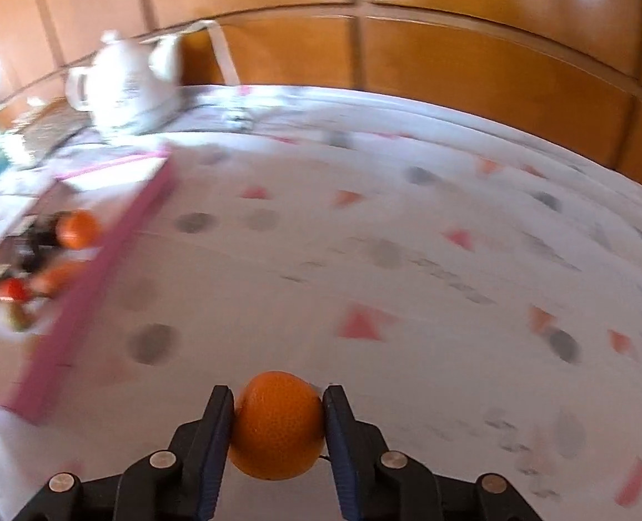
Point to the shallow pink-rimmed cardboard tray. (101, 277)
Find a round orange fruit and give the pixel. (277, 424)
